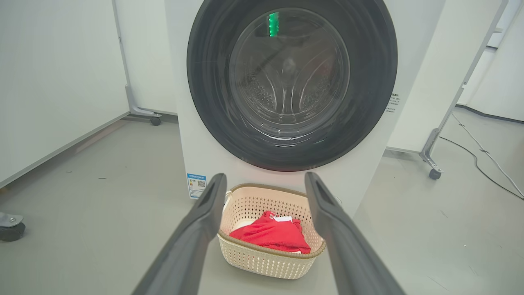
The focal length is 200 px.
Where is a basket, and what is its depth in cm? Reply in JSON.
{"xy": [254, 199], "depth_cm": 63.2}
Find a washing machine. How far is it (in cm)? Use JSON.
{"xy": [295, 69], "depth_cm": 49.8}
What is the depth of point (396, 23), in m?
0.402
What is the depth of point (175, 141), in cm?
105.9
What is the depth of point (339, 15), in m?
0.404
